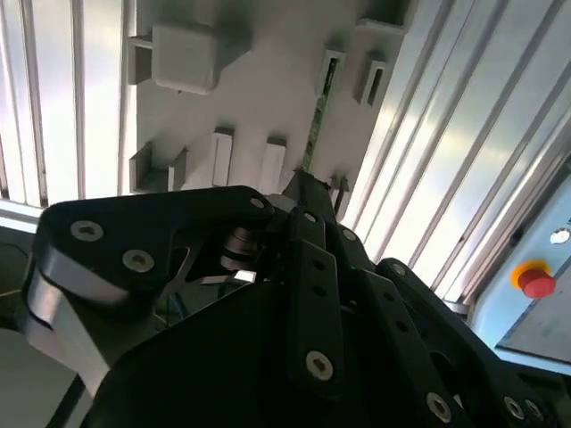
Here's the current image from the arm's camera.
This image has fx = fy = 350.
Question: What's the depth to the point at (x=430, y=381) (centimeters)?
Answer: ~7.2 centimeters

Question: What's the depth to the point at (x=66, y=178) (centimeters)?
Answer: ~35.1 centimeters

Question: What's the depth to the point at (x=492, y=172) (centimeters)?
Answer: ~33.4 centimeters

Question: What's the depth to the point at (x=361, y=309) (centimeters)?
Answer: ~9.5 centimeters

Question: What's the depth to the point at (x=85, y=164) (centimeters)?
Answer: ~34.5 centimeters

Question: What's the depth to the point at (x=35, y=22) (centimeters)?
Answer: ~28.1 centimeters

